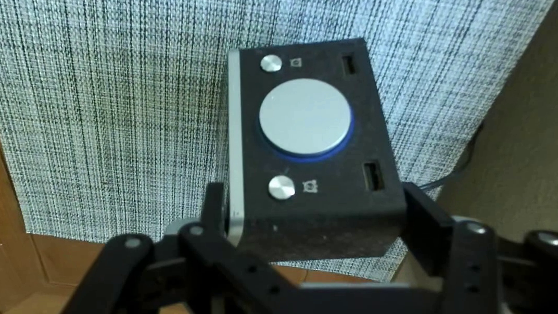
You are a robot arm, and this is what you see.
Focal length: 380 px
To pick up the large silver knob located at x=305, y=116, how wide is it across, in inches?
1.5 inches
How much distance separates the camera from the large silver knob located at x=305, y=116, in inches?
6.2 inches
